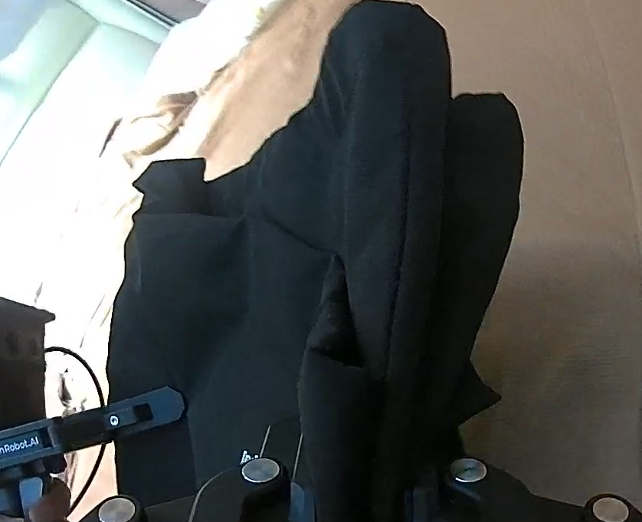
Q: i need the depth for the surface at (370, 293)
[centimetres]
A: 9.0 centimetres
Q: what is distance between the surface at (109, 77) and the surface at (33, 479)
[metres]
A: 1.598 metres
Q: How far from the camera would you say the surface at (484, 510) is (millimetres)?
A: 66 millimetres
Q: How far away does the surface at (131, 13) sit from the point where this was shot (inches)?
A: 54.9 inches
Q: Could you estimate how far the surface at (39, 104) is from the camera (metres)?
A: 1.283 metres
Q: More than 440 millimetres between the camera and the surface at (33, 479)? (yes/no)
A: no
